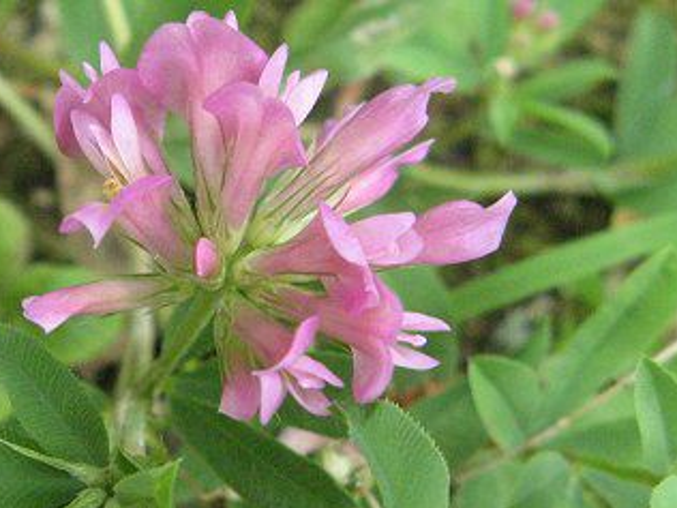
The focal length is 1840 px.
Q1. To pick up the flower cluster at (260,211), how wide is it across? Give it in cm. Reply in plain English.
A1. The real width of the flower cluster at (260,211) is roughly 4.1 cm.

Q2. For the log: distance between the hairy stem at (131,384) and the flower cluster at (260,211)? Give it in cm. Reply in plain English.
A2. The distance of the hairy stem at (131,384) from the flower cluster at (260,211) is about 3.8 cm.

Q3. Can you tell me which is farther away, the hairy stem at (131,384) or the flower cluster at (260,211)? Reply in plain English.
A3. Checking the hairy stem at (131,384) against the flower cluster at (260,211), the farther from the camera turns out to be the hairy stem.

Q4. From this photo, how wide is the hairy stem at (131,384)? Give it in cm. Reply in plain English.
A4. For the hairy stem at (131,384), the width is 0.2 cm.

